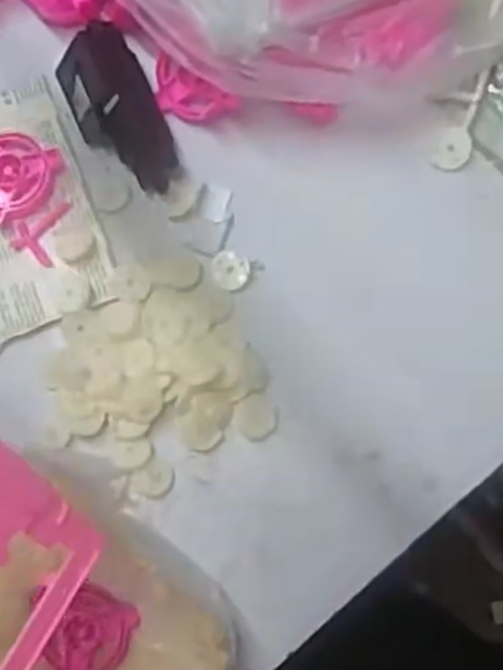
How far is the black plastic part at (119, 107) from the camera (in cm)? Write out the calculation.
Edge pixels: (86, 26), (162, 194)
Physical size ≈ 10.6 cm
Size in pixels = √((162 - 86)² + (194 - 26)²) = 184 px
Focal length ≈ 840 px
Depth = focal length × physical size / size in pixels = 840 × 10.6 / 184 = 48.4 cm
